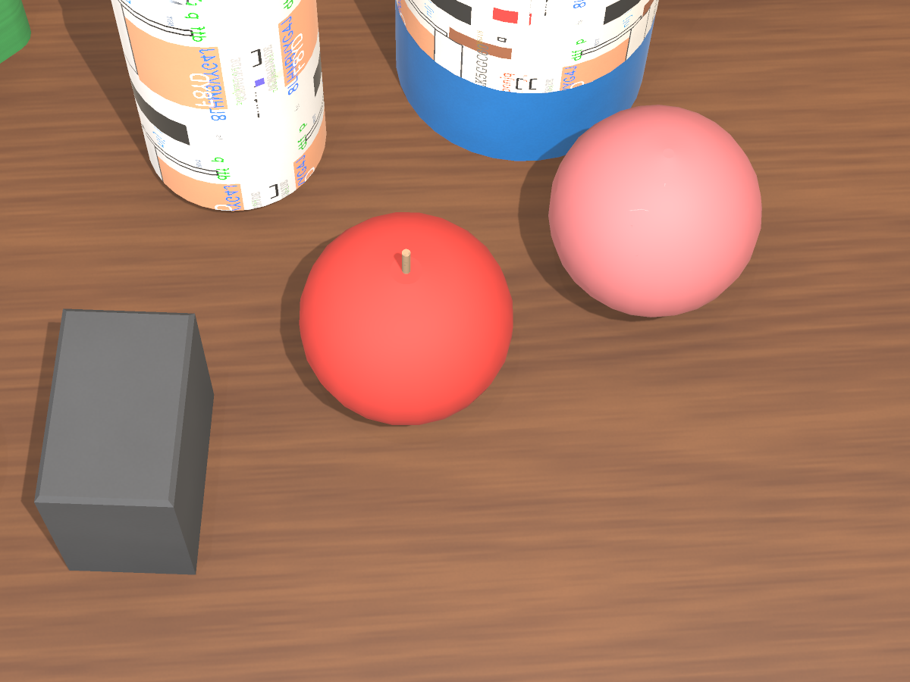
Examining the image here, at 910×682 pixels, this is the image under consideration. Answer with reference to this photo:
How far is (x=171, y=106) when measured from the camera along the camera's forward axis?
1.735 feet

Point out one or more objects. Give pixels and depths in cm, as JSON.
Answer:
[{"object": "ball", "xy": [655, 211], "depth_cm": 51.5}]

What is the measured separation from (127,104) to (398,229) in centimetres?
13.9

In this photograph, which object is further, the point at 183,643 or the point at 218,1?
the point at 183,643

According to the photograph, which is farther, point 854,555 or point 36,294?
point 36,294

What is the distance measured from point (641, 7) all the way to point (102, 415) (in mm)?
210

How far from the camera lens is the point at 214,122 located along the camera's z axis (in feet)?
1.742

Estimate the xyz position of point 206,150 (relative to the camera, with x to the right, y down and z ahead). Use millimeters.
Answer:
(-78, -60, 545)

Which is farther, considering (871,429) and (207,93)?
(871,429)

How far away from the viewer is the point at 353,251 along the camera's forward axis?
51.3 centimetres

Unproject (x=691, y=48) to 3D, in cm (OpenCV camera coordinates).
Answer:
(8.4, -10.4, 61.9)

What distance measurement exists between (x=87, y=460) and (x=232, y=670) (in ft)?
0.264

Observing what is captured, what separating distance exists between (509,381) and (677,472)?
0.061 meters

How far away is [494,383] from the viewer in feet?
1.828

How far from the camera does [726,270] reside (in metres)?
0.530

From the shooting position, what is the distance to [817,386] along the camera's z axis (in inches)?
22.02

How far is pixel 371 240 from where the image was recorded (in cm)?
51.3

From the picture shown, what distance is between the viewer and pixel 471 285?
20.07 inches
